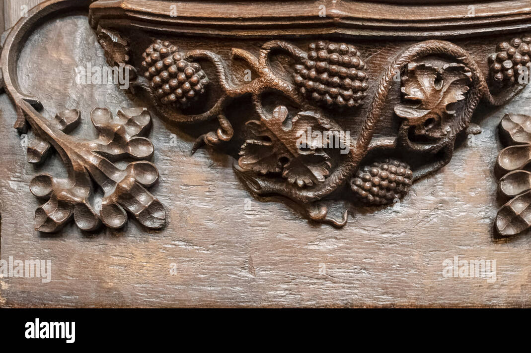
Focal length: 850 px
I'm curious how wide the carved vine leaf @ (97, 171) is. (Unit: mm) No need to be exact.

Roughly 101 millimetres.

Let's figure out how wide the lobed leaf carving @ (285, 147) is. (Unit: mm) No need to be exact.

Roughly 70 millimetres.

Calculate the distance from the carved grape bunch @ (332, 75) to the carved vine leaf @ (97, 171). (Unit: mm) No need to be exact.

Roughly 206 millimetres.

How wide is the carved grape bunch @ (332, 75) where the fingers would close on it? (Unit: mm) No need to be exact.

Roughly 58 millimetres.

